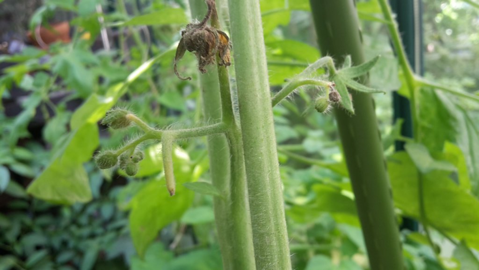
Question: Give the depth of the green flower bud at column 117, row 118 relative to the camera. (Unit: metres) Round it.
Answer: The depth is 0.19 m.

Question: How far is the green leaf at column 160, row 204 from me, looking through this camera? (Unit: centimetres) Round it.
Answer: Its depth is about 36 cm.

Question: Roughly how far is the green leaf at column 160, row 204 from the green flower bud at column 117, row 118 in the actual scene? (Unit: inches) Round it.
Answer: I'd say 7 in.

